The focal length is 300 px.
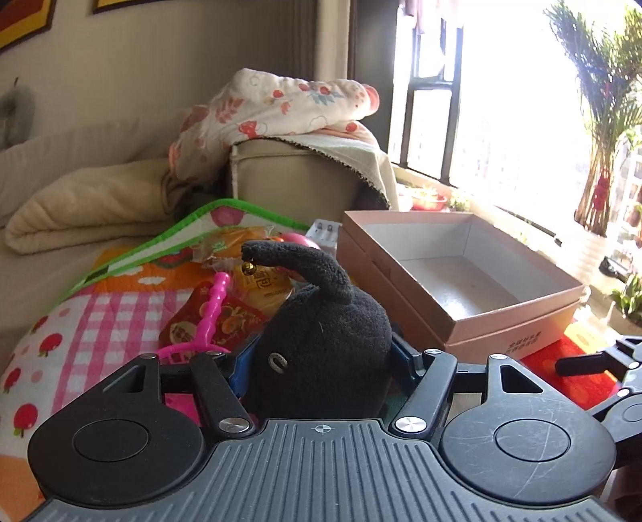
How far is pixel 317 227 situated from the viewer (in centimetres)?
41.4

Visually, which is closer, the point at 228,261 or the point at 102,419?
the point at 102,419

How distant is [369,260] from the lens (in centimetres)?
25.8

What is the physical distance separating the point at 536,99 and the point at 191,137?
233.4cm

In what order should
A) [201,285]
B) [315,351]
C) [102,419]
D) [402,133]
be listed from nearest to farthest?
[102,419], [315,351], [201,285], [402,133]

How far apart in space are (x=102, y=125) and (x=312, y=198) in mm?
820

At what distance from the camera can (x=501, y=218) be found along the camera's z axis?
1.941 metres

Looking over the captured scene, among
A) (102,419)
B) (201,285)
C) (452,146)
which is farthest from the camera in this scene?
(452,146)

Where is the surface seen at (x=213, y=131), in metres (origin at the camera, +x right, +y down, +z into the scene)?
(-0.176, -0.218, 0.429)

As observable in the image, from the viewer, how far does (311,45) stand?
649 mm

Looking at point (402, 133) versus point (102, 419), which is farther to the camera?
point (402, 133)

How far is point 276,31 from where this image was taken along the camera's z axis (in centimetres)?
91.7

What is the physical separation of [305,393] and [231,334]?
11.7 cm

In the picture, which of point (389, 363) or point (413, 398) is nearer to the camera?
point (413, 398)

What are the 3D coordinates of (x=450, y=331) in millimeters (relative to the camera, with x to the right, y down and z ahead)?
(73, 38, 159)

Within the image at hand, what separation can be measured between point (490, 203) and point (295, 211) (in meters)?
2.142

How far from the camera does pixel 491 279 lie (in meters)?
0.340

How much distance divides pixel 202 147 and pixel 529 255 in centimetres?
48.4

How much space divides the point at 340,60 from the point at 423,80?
2.384 meters

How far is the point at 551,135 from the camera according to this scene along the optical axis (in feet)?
5.041

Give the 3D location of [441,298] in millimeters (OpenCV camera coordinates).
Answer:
(125, 35, 299)

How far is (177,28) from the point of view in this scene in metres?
0.776

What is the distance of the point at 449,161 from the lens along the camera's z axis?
8.133 ft
